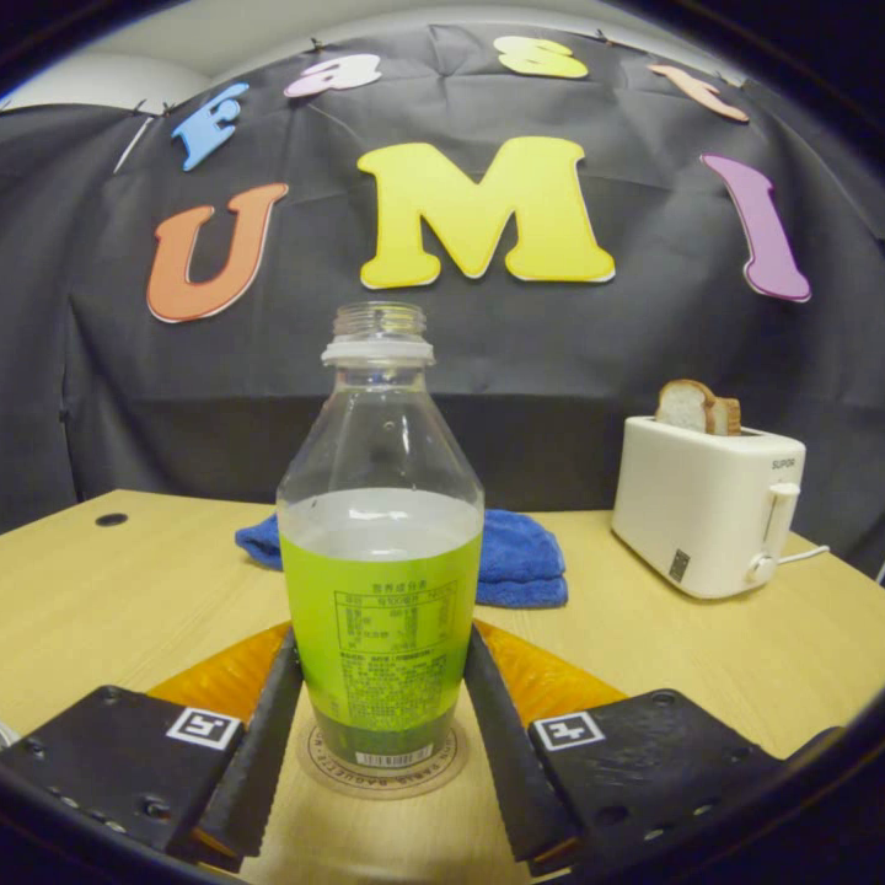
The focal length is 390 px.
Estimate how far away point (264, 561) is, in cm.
37.3
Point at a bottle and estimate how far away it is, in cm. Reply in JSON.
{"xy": [379, 493], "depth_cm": 9.6}
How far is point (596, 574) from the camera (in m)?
0.325
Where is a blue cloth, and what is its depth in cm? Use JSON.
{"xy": [520, 554], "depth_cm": 31.5}
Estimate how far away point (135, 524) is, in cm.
50.9
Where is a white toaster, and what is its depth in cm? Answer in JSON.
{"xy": [707, 487], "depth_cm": 24.4}
